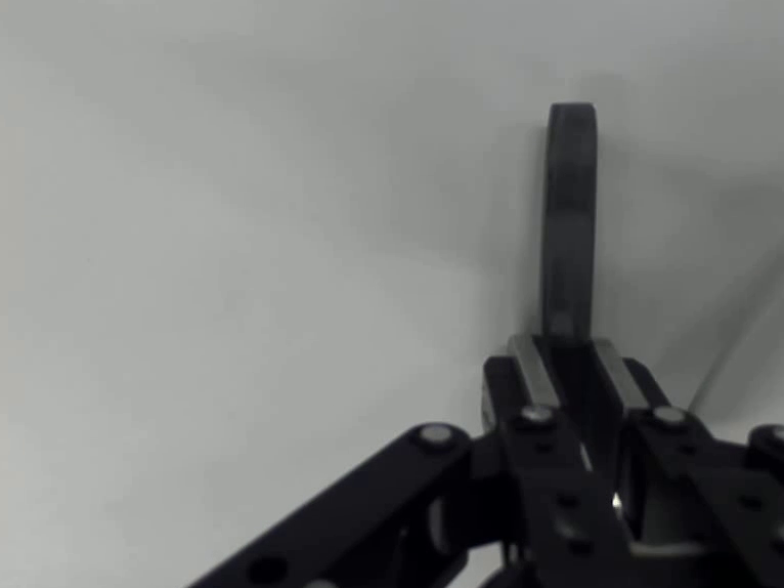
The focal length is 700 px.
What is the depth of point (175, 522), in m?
0.184
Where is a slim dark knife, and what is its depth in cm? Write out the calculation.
Position in the image: (570, 207)
Endpoints: (564, 338), (573, 103)
Size in the image = √((573 - 564)² + (338 - 103)²) = 235 px
True size ≈ 5.3 cm
Distance from the camera = focal length × true size / size in the image = 700 × 5.3 / 235 = 15.8 cm
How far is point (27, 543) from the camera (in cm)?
18.6
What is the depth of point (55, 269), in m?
0.170
